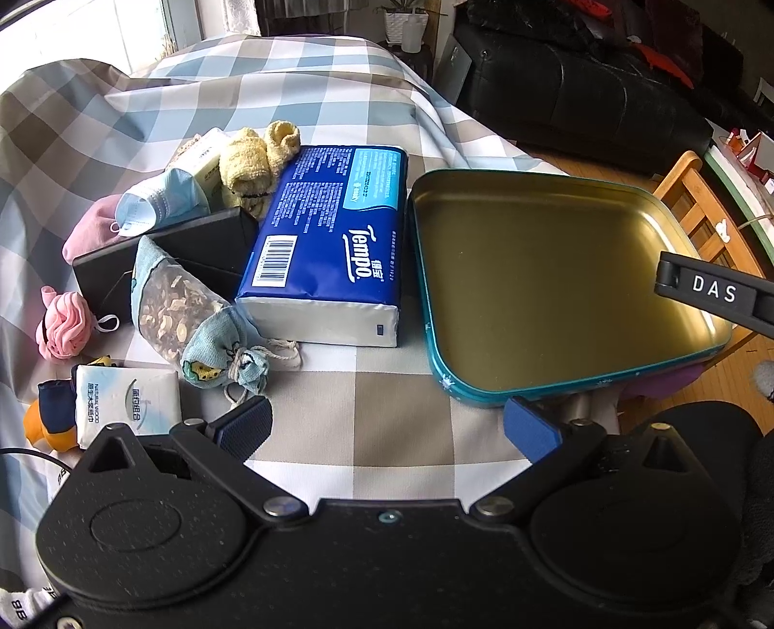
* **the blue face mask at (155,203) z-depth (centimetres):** 20.1
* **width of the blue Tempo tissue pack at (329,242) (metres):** 0.091
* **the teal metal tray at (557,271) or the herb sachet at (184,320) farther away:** teal metal tray
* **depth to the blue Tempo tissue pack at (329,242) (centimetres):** 21.3
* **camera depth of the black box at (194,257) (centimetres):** 23.4
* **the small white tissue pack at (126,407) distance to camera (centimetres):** 17.1
